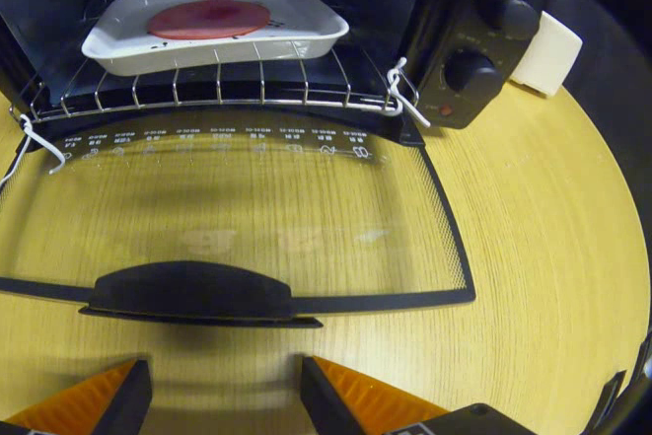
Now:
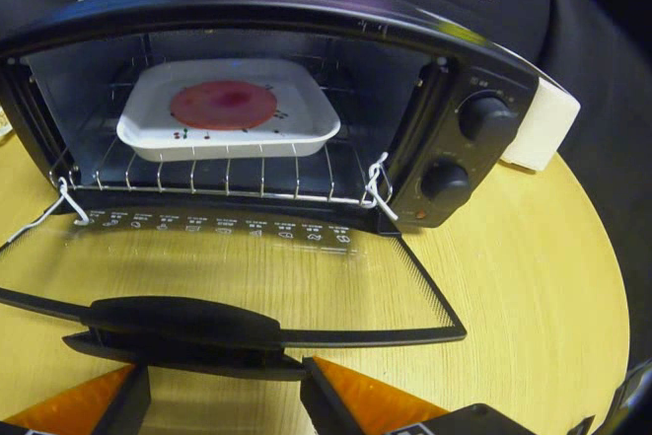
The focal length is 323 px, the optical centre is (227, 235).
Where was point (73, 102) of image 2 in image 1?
[38, 22]
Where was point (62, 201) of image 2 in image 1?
[31, 138]
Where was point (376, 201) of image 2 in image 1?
[400, 105]
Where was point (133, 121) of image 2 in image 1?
[106, 35]
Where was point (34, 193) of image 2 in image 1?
[5, 131]
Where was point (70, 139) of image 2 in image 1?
[38, 64]
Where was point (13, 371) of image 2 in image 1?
out of view
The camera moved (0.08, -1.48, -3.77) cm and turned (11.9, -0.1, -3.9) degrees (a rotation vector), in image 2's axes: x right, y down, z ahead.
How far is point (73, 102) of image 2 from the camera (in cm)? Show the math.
Match in image 1: (38, 22)
Lens distortion: too large to triangulate
Estimated depth ≈ 22.0 cm
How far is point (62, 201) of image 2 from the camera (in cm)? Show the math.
Match in image 1: (31, 138)
Lens distortion: too large to triangulate
Estimated depth ≈ 23.4 cm
